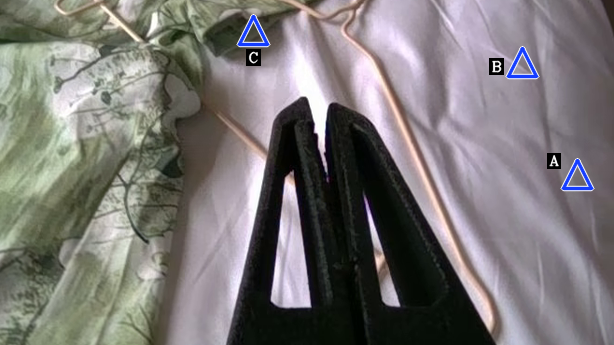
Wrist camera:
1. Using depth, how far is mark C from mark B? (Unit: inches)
7.3 inches
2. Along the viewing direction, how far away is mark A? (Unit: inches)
15.2 inches
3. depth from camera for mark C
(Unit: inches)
16.3 inches
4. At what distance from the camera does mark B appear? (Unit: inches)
16.0 inches
